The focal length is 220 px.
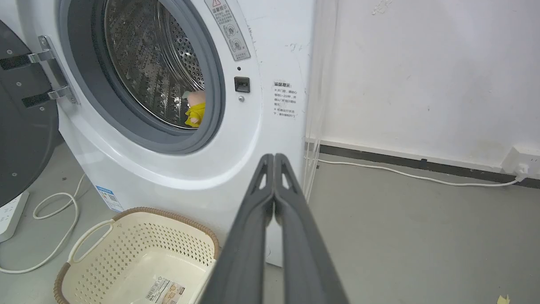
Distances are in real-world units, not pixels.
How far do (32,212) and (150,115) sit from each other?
67.5 cm

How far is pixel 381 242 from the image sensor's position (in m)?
0.622

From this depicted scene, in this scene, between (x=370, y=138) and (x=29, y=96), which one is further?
(x=370, y=138)

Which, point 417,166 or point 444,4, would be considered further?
point 417,166

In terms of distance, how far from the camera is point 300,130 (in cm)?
30.1

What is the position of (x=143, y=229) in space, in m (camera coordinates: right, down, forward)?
(-0.337, 0.207, 0.574)

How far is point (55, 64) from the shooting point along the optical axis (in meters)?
0.410

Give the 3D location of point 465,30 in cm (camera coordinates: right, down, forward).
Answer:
(54.0, -33.4, 57.1)

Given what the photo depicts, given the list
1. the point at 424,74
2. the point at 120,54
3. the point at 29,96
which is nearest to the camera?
the point at 29,96

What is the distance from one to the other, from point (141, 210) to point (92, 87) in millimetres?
305

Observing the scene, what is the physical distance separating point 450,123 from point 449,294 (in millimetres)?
513

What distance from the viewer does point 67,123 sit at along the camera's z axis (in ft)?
1.599

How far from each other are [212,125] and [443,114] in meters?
0.755

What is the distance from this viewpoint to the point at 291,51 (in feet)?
0.806

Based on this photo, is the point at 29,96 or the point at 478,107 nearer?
the point at 29,96

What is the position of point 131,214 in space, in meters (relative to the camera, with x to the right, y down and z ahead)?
(-0.347, 0.157, 0.540)

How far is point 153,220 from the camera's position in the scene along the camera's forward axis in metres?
0.555

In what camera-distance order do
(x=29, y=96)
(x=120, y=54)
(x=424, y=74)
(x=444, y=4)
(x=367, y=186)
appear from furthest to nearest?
(x=367, y=186)
(x=424, y=74)
(x=444, y=4)
(x=120, y=54)
(x=29, y=96)

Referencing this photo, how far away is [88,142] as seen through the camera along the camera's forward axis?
0.502 m

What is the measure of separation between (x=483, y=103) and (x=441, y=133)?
142 millimetres

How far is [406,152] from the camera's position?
0.816 metres

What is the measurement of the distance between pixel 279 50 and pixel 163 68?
40.8cm

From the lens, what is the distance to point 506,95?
0.623m
